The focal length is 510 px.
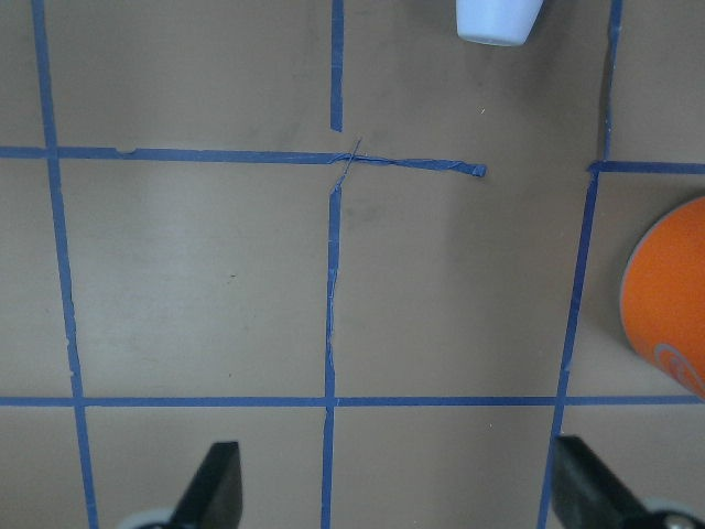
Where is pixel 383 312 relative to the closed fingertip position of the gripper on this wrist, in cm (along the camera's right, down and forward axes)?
(1.6, -1.4, 32.6)

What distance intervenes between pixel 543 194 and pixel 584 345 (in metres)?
0.159

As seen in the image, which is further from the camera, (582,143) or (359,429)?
(359,429)

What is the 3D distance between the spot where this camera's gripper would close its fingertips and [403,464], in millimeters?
398

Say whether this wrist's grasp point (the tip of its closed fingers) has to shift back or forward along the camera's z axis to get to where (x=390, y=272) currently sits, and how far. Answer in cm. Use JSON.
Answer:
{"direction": "forward", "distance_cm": 31.7}

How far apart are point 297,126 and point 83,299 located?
0.252 m

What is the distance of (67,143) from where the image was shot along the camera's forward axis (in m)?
0.435

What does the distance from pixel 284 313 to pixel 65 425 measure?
245 mm

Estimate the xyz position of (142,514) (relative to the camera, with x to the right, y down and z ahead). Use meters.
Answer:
(-0.219, 0.257, 0.528)

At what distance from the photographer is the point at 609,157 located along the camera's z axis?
1.512ft

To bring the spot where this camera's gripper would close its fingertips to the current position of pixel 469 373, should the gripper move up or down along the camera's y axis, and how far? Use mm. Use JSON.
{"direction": "down", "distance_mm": 48}

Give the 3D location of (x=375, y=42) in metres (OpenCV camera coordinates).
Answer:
(0.018, -0.188, 0.428)

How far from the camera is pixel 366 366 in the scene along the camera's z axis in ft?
1.637

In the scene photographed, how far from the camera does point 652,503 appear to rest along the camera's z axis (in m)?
0.555

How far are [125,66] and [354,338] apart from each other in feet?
1.018

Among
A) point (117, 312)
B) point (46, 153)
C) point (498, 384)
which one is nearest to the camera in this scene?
point (46, 153)

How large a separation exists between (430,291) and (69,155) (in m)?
0.340

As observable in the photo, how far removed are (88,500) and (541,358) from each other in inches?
18.93

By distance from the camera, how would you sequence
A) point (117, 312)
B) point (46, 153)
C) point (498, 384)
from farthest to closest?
point (498, 384) > point (117, 312) > point (46, 153)

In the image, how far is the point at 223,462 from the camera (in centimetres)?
13.1

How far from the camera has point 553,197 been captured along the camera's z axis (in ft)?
1.534

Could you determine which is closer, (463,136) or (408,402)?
(463,136)

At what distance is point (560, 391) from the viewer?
0.517m

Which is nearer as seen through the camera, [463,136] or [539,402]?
[463,136]

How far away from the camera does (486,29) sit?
378 millimetres

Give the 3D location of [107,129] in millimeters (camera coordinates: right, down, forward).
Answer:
(-209, -116, 434)

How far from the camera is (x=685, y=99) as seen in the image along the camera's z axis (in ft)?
1.481
